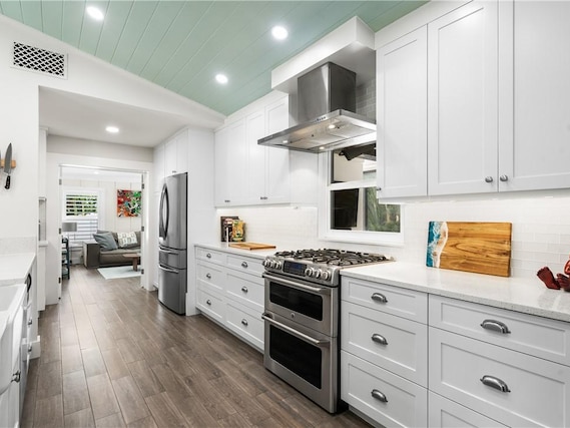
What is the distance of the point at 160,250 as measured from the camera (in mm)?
4484

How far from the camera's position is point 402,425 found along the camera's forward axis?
174 cm

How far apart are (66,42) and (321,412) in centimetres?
378

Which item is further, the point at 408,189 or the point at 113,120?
the point at 113,120

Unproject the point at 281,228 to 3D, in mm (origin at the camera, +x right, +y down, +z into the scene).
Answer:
(-40, 163, 3619)

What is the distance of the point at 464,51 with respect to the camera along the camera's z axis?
5.82ft

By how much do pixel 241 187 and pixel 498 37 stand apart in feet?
8.61

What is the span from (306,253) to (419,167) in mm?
1146

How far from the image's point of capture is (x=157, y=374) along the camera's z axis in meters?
2.52

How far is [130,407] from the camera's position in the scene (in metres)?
2.09

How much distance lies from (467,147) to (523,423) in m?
1.30

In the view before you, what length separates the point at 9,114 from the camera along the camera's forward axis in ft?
8.57

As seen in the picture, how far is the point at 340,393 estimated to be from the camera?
81.6 inches

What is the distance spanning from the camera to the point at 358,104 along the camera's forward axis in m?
2.74

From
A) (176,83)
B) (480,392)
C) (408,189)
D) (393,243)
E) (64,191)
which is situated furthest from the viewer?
(64,191)

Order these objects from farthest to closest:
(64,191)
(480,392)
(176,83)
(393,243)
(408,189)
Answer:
(64,191) → (176,83) → (393,243) → (408,189) → (480,392)

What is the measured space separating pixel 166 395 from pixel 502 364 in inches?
82.3

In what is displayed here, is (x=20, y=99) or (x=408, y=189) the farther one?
(x=20, y=99)

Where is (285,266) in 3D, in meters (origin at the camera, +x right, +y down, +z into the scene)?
(0.00, 0.39, 2.37)

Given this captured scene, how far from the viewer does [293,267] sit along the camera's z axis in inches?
90.7

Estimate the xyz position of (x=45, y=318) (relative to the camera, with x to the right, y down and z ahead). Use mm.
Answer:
(-2983, 1298, 3791)

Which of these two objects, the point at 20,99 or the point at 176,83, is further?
the point at 176,83

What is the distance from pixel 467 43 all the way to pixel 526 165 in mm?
742
